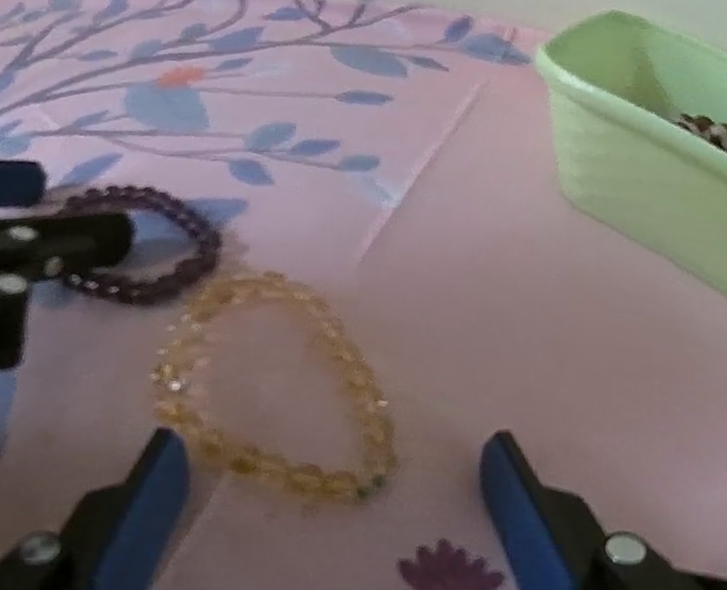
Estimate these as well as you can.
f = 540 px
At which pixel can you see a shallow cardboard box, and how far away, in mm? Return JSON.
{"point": null, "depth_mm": null}

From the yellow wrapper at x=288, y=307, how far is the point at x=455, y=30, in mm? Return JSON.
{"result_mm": null}

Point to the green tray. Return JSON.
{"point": [720, 182]}

